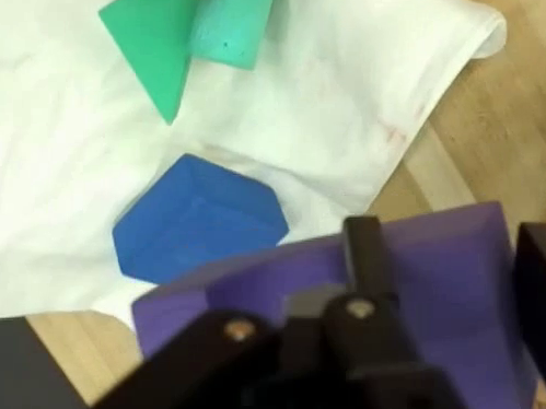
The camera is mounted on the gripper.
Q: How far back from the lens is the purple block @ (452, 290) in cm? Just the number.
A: 15.0
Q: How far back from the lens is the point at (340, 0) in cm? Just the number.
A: 40.4
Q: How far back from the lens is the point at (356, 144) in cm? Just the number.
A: 42.4
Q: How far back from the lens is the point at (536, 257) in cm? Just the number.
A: 15.4
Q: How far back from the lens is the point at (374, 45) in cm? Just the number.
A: 39.6
